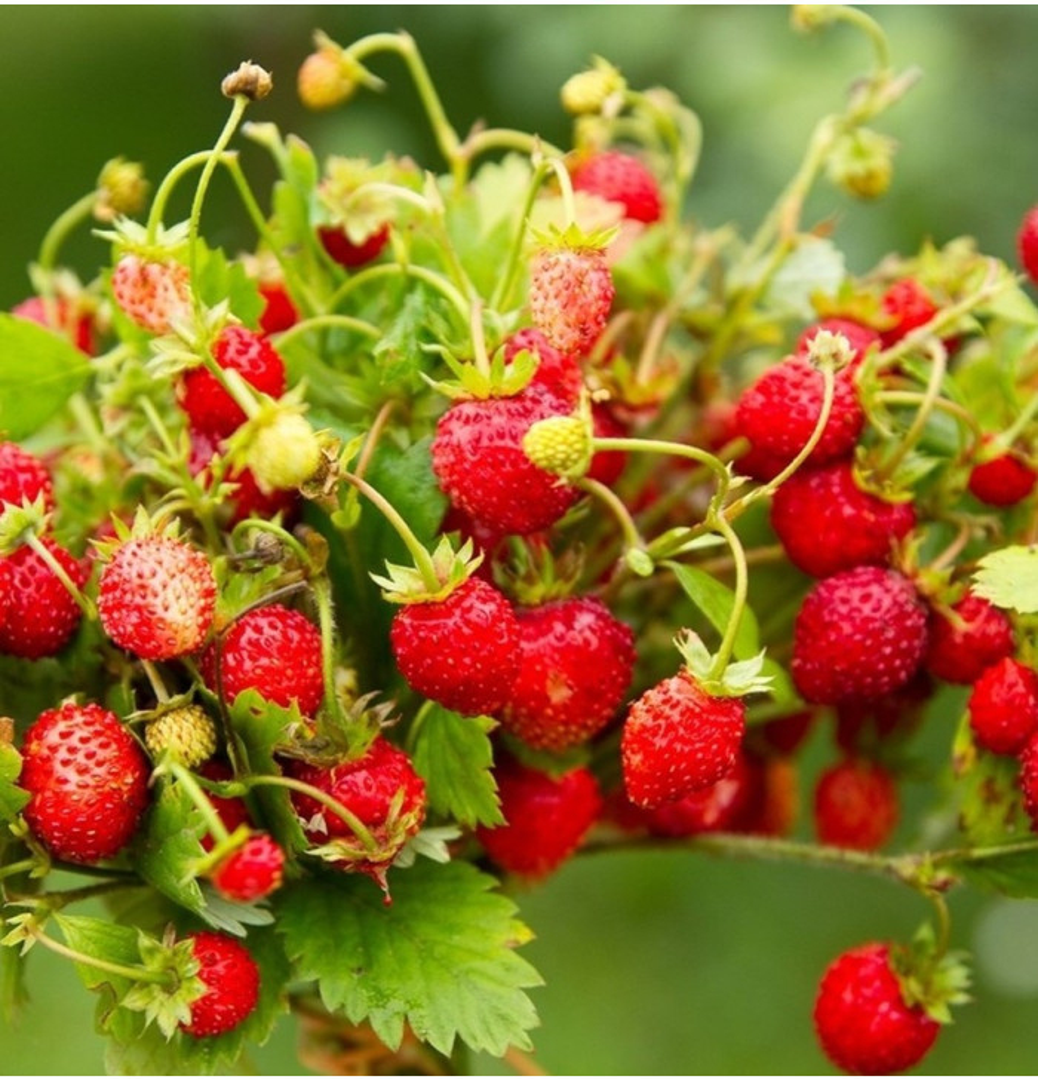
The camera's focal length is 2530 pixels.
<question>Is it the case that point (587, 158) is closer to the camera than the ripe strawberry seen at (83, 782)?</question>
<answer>no</answer>
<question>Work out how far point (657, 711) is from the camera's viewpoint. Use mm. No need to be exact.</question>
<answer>Around 249 mm.</answer>
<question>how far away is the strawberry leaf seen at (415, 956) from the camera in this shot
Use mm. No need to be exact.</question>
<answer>That's 264 mm.</answer>
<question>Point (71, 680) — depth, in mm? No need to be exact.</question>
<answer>The depth is 266 mm.</answer>
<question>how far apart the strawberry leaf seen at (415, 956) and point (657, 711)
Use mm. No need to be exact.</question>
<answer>Estimated: 39 mm.</answer>
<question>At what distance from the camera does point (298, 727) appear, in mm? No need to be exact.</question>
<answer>About 247 mm.</answer>
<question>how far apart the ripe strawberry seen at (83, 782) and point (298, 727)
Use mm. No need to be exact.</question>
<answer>Around 22 mm.</answer>
